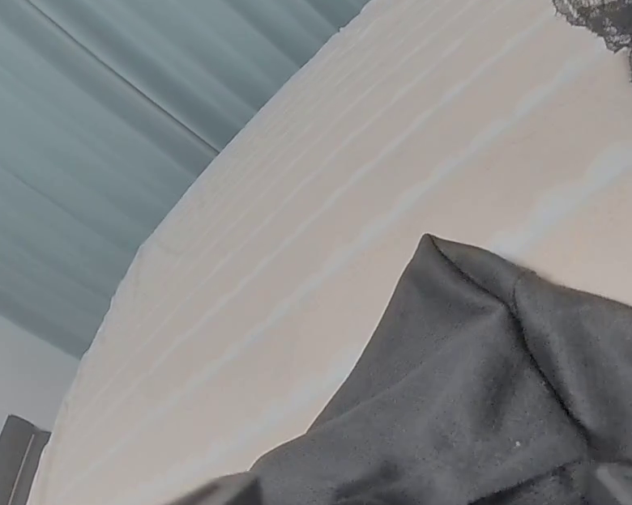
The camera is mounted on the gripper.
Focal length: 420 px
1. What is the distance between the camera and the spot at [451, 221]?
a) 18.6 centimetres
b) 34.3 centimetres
a) 18.6 centimetres
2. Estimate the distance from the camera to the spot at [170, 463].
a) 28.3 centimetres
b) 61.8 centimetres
a) 28.3 centimetres
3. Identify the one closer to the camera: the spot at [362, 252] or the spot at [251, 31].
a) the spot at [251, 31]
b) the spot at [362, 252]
b) the spot at [362, 252]
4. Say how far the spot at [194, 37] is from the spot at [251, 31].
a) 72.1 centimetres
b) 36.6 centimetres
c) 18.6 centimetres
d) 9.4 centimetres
c) 18.6 centimetres
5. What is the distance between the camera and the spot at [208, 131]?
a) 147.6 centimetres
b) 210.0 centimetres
a) 147.6 centimetres
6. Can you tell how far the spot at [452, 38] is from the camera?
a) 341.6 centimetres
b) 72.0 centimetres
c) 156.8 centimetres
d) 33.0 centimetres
d) 33.0 centimetres
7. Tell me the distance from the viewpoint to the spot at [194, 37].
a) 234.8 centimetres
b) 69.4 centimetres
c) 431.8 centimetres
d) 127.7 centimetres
d) 127.7 centimetres
